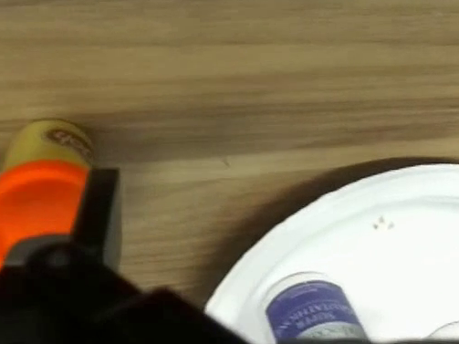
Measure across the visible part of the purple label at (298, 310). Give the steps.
Real span ≈ 4.0 cm
Opposite edges: (265, 312), (351, 308)
Span in the image = √((351 - 265)² + (312 - 308)²) = 86 px
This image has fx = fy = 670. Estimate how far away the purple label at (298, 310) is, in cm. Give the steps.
Distance from the camera = focal length × real span / span in the image = 670 × 4.0 / 86 = 31.2 cm
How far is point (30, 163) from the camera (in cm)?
23.1
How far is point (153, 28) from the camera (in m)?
0.270
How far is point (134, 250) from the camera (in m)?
0.312
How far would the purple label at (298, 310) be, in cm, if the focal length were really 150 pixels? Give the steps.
Distance from the camera = focal length × real span / span in the image = 150 × 4.0 / 86 = 7.0 cm
